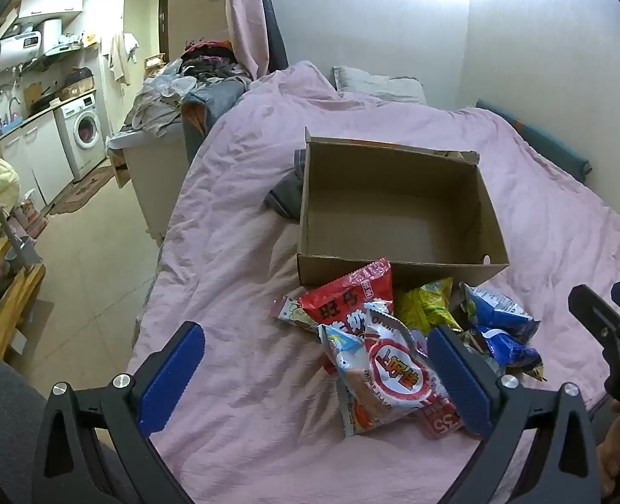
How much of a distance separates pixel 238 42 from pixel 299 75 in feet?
1.01

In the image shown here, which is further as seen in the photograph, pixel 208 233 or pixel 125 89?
pixel 125 89

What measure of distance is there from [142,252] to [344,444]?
121.8 cm

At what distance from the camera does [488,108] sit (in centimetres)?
113.8

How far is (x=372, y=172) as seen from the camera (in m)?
0.40

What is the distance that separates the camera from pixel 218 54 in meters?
0.81

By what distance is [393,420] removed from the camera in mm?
183

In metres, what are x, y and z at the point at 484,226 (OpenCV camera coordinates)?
(0.266, -0.039, 0.335)

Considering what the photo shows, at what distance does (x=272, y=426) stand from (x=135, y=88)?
3.48 metres

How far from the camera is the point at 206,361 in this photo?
0.835ft

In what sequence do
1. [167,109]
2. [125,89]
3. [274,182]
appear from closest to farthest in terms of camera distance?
[274,182]
[167,109]
[125,89]

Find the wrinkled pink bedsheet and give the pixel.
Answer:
[237,240]

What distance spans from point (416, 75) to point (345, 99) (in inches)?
34.87

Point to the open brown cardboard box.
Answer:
(398, 215)

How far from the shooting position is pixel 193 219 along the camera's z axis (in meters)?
0.41

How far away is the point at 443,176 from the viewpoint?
1.258ft

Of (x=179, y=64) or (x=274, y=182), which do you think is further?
(x=179, y=64)

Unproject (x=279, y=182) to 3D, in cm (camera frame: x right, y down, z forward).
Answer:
(-5.9, -13.1, 48.3)

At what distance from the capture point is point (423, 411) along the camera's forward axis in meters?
0.20
